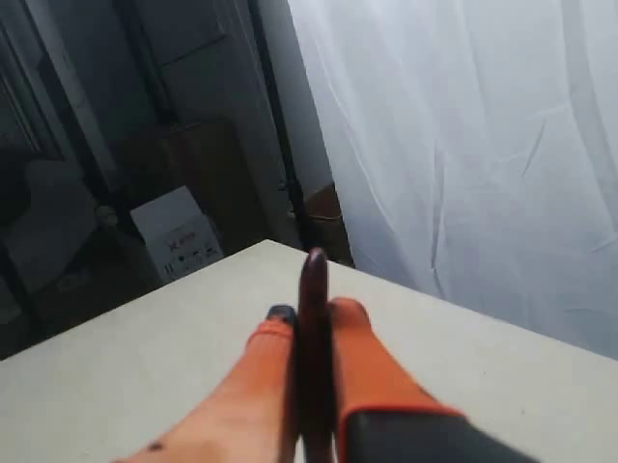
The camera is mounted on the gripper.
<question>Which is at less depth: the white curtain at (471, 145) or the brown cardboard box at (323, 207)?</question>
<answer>The white curtain</answer>
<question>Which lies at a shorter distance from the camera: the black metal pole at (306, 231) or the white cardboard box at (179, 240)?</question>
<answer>The black metal pole</answer>
